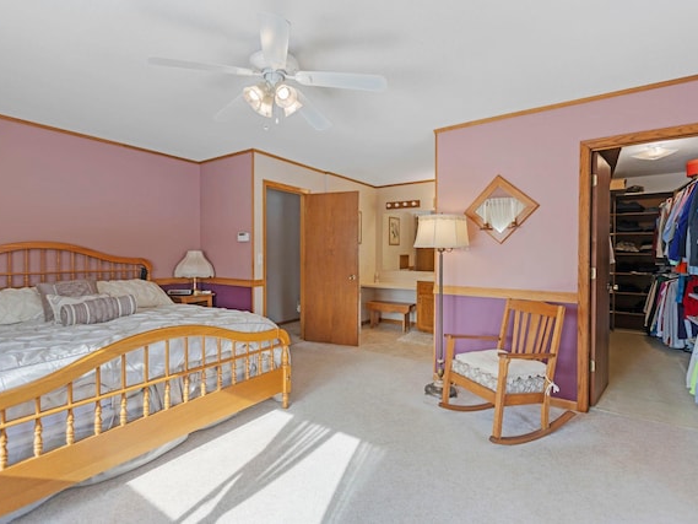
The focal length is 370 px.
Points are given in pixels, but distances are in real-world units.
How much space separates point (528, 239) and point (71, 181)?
4.25 meters

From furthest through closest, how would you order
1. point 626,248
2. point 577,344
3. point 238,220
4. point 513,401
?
1. point 626,248
2. point 238,220
3. point 577,344
4. point 513,401

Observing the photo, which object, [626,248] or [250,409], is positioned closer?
[250,409]

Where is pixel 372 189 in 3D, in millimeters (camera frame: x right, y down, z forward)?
(383, -1221, 6262)

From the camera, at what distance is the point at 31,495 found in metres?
1.52

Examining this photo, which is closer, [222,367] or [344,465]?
[344,465]

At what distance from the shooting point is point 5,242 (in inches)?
122

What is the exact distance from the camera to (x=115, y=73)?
2.37m

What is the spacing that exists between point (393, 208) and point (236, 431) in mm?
4512

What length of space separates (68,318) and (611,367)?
496 centimetres

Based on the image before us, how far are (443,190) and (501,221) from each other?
60 cm

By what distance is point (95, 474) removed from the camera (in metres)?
1.71

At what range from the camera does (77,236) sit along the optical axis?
3576mm

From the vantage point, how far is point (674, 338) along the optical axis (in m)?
4.57

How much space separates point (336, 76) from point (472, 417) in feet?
7.91

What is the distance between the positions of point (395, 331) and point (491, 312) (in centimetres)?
236

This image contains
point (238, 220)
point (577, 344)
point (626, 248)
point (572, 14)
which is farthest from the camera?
point (626, 248)

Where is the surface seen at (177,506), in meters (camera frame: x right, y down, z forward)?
(-0.80, 1.14, 1.70)

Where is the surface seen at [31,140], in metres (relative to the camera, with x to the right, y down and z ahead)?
(-2.88, -1.10, 3.25)

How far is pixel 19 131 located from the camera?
317 cm

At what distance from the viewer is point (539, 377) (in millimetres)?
2489

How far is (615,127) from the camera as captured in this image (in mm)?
2788
